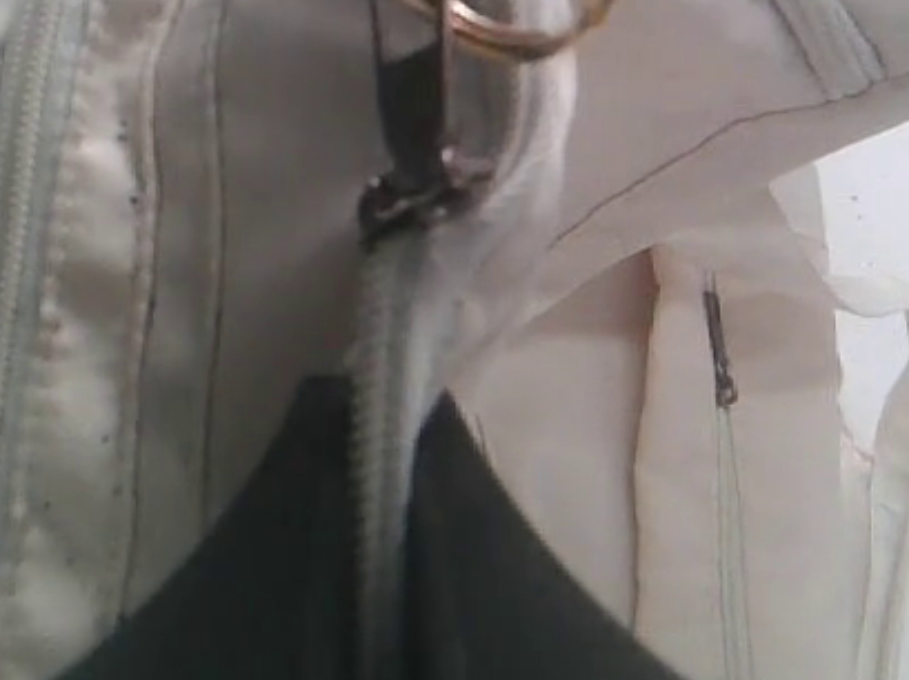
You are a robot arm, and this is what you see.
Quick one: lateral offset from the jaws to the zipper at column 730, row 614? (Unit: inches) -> Something like 4.8in to the right.
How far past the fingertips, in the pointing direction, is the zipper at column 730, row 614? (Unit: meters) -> About 0.192m, forward only.
